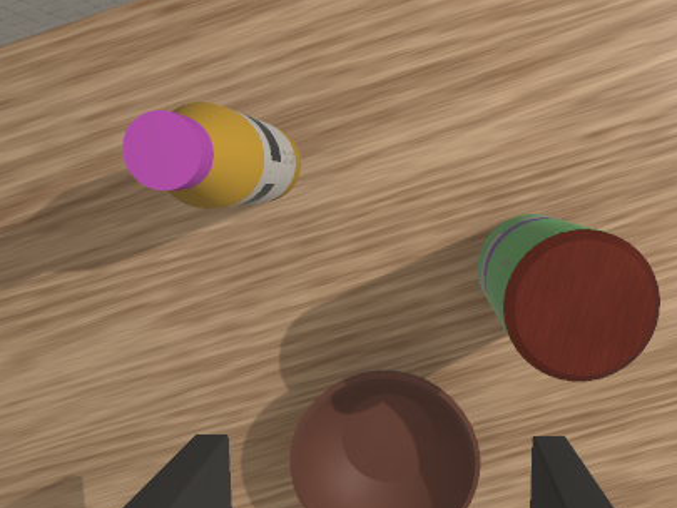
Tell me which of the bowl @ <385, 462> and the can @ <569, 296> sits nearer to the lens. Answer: the can
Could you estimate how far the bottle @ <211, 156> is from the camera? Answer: 233 mm
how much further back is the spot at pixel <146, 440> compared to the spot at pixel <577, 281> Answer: 173 mm
